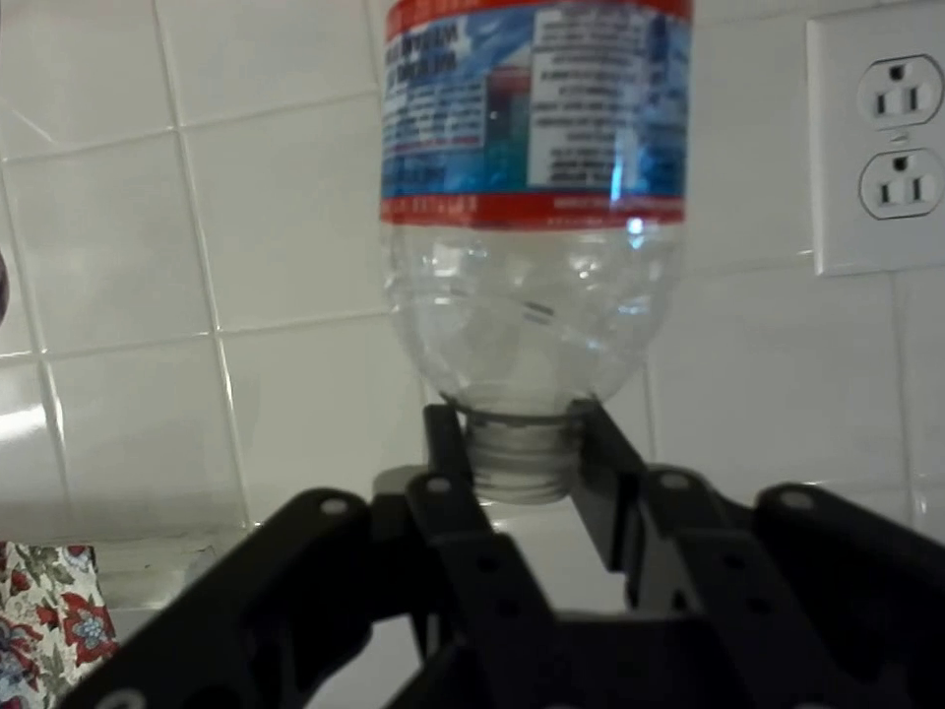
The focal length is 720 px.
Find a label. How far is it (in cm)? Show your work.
Location: (535, 87)
Edge pixels: (385, 115), (687, 115)
Size in pixels = 687 - 385 = 302 px
Physical size ≈ 5.8 cm
Depth = focal length × physical size / size in pixels = 720 × 5.8 / 302 = 13.8 cm
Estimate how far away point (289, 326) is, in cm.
37.7
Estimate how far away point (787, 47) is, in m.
0.308
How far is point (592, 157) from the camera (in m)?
0.130
